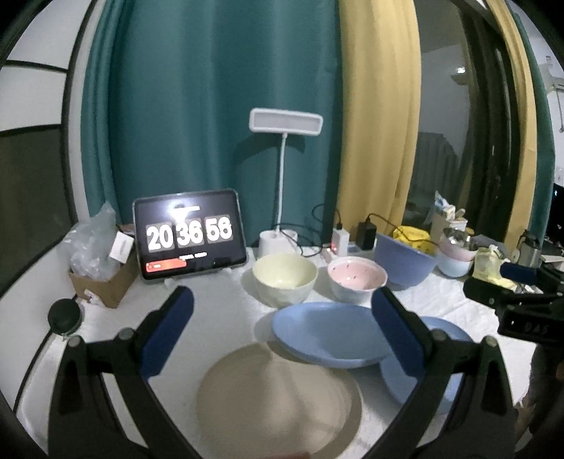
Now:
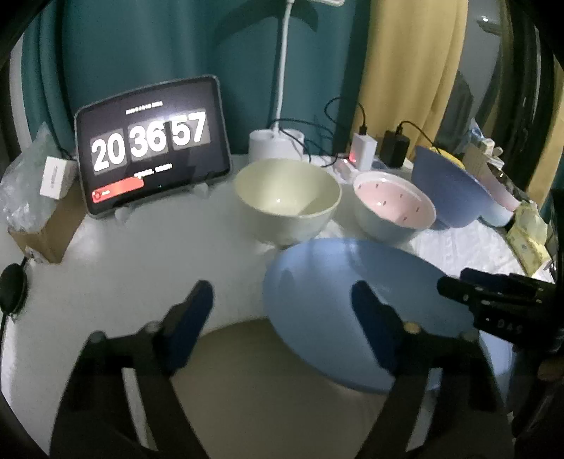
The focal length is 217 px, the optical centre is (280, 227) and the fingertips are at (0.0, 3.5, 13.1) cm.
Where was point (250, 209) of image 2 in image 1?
[262, 284]
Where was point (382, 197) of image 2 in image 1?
[353, 273]
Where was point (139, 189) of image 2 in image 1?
[182, 267]
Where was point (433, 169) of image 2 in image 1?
[386, 249]
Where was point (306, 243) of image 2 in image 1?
[297, 305]
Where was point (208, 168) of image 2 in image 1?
[231, 256]
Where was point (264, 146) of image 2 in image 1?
[270, 243]
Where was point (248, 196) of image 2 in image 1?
[259, 276]
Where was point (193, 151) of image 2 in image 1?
[221, 245]
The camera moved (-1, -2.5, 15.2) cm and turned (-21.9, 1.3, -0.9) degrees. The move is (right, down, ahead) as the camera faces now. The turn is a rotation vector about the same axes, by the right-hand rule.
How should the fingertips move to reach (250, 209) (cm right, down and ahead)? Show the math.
Match in image 1: (262, 284)
Lens distortion: too large to triangulate
Depth by eye ≈ 19.9 cm
Right of the camera = (x - centre x) × depth / focal length = (250 - 280) × 19.9 / 217 = -2.8 cm
Down from the camera = (y - centre y) × depth / focal length = (209 - 227) × 19.9 / 217 = -1.7 cm
Offset = (right, down, depth) - fingertips = (-2.8, -1.7, 19.9) - (0.0, 3.5, 13.1) = (-2.8, -5.2, 6.8) cm
Would the fingertips close on that exact spot? no
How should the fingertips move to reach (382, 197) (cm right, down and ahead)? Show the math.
Match in image 1: (353, 273)
Lens distortion: too large to triangulate
Depth by eye ≈ 30.1 cm
Right of the camera ≈ 15.6 cm
Down from the camera ≈ -4.5 cm
Offset = (right, down, depth) - fingertips = (15.6, -4.5, 30.1) - (0.0, 3.5, 13.1) = (15.6, -8.0, 17.0) cm
Would the fingertips close on that exact spot? no
